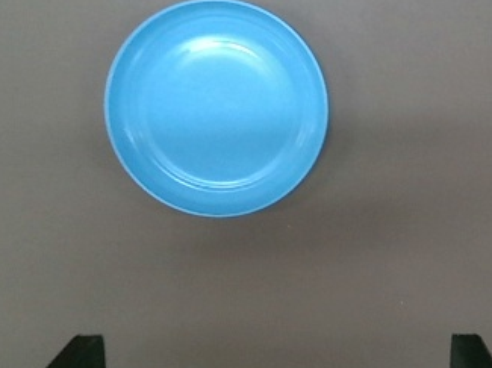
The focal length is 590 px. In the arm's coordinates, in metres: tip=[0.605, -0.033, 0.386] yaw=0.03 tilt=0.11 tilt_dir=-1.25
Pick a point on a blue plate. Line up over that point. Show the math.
Blue plate: at (215, 106)
Where the gripper would land: (291, 111)
Offset right in the image ≈ -0.071 m
Offset up in the image ≈ 0.006 m
Image right, in the arm's axes = (cos(yaw), sin(yaw)) = (cos(0.03), sin(0.03)) = (1.000, 0.030)
Image up, in the arm's axes = (-sin(yaw), cos(yaw)) = (-0.030, 1.000)
Move = offset right * image right + offset up * image up = -0.071 * (1.000, 0.030) + 0.006 * (-0.030, 1.000) = (-0.071, 0.004) m
New position = tip + move = (0.605, -0.033) + (-0.071, 0.004) = (0.534, -0.029) m
Distance to move = sqrt((-0.071)^2 + 0.004^2) = 0.071 m
Already lined up (within 0.02 m)? 0.071 >= 0.02, so no
